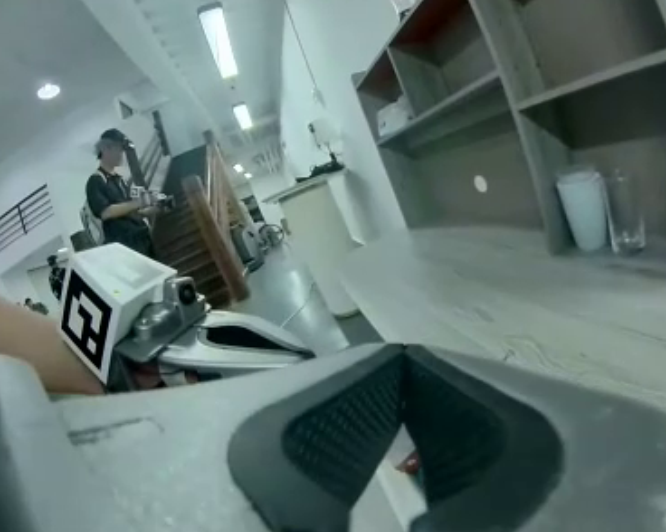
the surface at (315,323) further than 100 inches from cam
True or false?
=> False
Between the surface at (310,11) and the surface at (342,275), which is further from where the shot was taken?
=> The surface at (310,11)
Could you estimate how far the surface at (429,131) is from the camera?
=> ~29.1 inches
